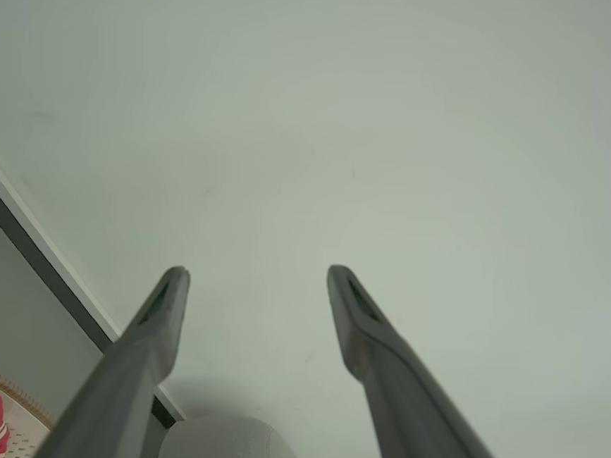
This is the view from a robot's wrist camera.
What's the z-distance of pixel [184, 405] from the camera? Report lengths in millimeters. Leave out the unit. 805
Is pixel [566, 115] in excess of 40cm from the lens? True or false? True.
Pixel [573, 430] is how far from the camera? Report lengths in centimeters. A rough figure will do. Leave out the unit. 94
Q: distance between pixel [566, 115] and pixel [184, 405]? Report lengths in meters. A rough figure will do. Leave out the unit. 0.96
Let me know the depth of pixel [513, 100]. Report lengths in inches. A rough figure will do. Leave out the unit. 22
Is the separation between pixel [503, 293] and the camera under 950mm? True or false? True.
